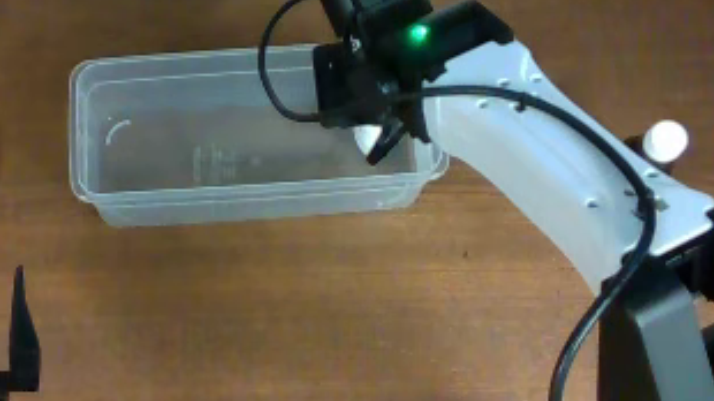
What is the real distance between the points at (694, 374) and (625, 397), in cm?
4.1
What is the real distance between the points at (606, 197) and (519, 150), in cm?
5.7
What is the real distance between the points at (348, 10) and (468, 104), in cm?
14.8
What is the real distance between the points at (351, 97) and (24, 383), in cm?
32.1
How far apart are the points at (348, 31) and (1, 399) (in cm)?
34.3
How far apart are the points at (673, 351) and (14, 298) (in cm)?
45.0
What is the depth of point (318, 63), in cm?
80.6
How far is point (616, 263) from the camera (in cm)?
48.6
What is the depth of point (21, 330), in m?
0.722
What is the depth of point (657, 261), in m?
0.472
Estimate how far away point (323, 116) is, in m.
0.807
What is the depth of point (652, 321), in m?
0.457
